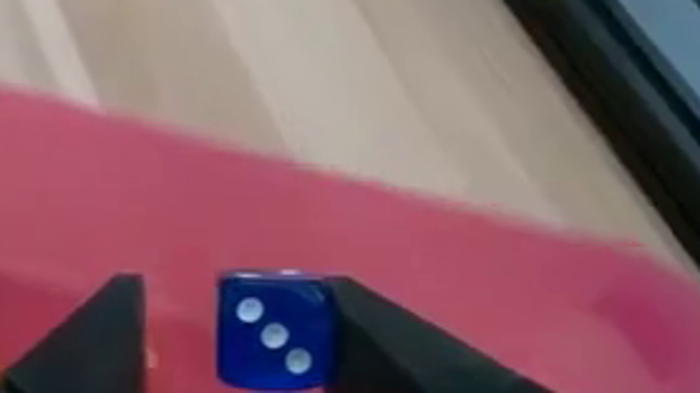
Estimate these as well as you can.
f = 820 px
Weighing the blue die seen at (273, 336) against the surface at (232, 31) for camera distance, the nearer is the blue die seen at (273, 336).
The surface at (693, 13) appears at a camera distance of 1.631 m.
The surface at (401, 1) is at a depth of 0.287 m.
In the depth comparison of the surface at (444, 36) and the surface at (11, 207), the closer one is the surface at (11, 207).
